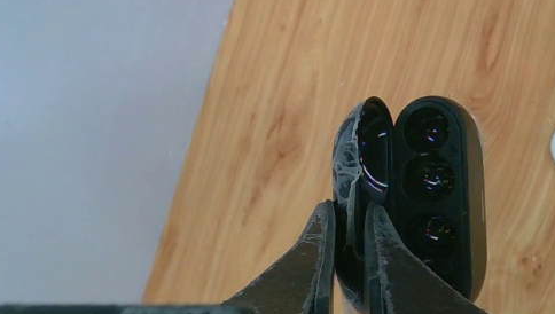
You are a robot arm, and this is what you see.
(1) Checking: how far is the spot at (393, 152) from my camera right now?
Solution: about 15 cm
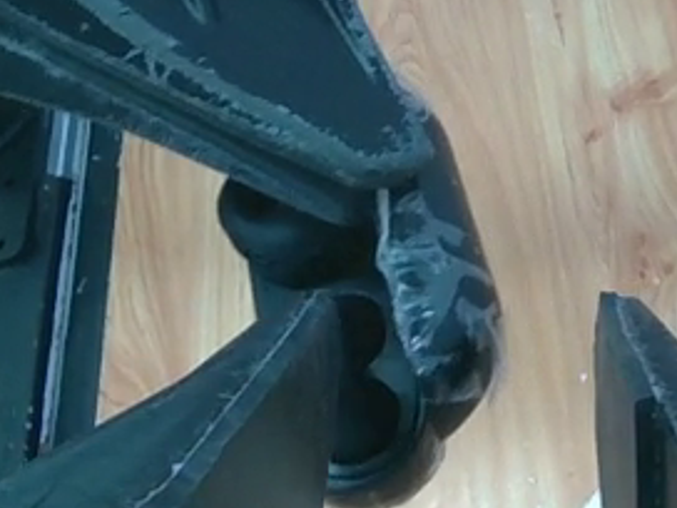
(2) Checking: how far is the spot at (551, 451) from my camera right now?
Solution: about 43 cm
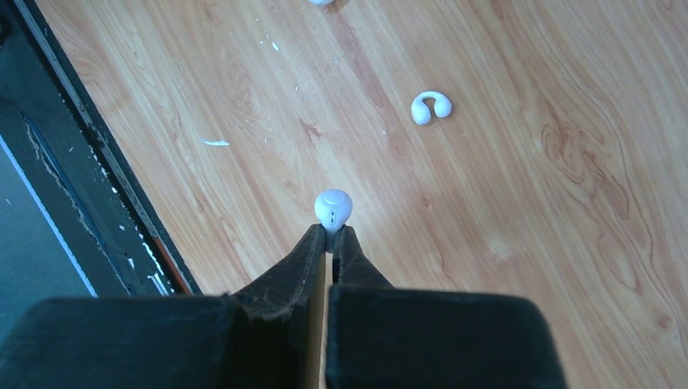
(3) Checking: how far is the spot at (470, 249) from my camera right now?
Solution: about 27 cm
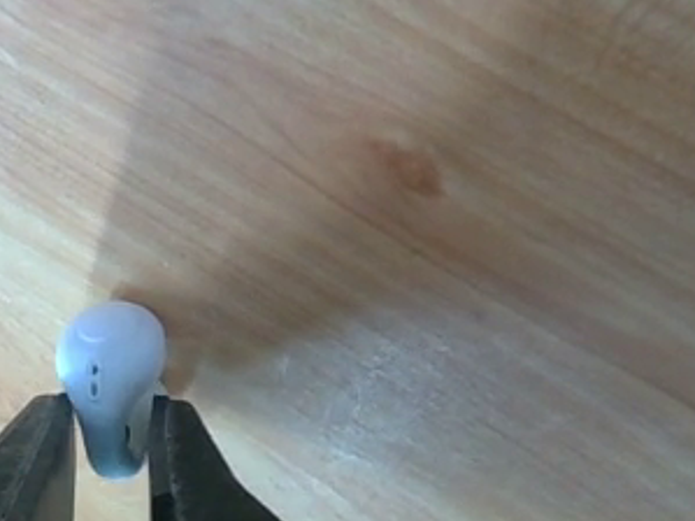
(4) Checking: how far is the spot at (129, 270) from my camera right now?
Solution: about 14 cm
